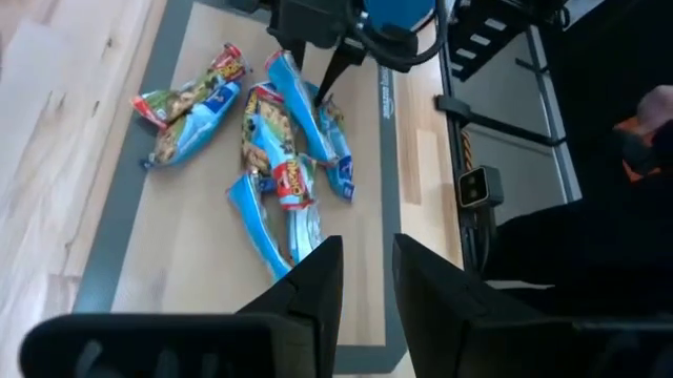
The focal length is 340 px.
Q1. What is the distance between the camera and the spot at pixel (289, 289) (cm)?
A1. Its depth is about 6.9 centimetres.

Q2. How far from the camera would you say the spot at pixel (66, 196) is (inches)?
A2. 11.3 inches from the camera.

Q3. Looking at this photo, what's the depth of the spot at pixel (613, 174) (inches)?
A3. 68.4 inches or so.

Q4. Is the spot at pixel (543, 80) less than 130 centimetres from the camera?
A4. no

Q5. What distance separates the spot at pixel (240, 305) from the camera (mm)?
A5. 308 millimetres.

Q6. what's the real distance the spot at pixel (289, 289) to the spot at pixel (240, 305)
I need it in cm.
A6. That's roughly 26.5 centimetres.

